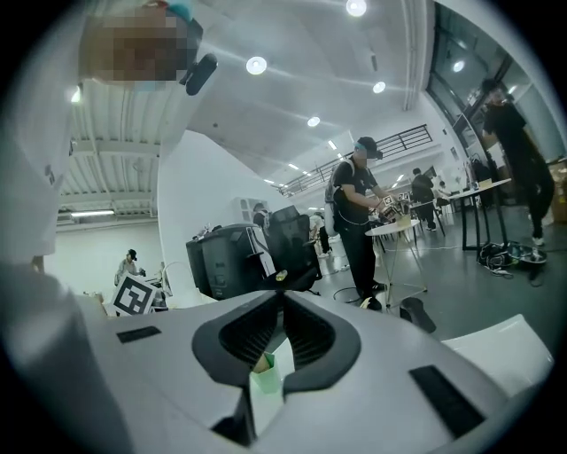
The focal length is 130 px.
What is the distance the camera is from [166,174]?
1.239 meters

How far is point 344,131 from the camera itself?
18.557ft

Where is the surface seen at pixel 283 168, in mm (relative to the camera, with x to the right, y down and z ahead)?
(64, -3547, 8006)

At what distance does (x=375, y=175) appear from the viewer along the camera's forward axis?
15.587ft

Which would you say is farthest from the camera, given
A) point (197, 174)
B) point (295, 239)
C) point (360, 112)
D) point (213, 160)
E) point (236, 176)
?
point (360, 112)

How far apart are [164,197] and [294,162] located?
25.023ft

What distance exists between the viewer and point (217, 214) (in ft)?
7.895

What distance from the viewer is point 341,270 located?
218.9 centimetres

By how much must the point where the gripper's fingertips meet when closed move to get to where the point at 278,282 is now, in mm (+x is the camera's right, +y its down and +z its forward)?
(-32, 473, 1051)

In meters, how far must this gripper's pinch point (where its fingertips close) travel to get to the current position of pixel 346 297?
1.144

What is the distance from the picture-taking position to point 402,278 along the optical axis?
3.904 ft

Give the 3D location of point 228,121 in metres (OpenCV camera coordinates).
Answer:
(-2.221, -4.166, 4.417)

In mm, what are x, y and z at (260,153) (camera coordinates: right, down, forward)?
(-1246, -3855, 6736)

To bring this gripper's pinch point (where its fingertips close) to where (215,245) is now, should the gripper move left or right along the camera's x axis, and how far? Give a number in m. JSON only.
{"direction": "left", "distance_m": 0.648}

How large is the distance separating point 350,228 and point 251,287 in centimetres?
112.2

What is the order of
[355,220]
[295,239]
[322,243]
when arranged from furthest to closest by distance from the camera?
[322,243]
[295,239]
[355,220]

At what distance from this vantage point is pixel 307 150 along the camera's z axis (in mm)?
6921

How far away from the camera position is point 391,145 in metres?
4.118

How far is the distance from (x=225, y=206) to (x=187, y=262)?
1.622 m

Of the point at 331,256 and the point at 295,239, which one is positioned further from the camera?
the point at 331,256

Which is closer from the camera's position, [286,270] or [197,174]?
[286,270]

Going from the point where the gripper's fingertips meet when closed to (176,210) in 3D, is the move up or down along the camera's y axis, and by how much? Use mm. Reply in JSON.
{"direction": "up", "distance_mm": 213}

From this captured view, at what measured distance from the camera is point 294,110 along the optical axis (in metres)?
4.518

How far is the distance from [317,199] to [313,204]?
36.7cm

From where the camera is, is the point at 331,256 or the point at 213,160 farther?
the point at 331,256

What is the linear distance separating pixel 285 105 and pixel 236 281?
608.7 cm

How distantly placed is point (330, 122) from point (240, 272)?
7.063 metres
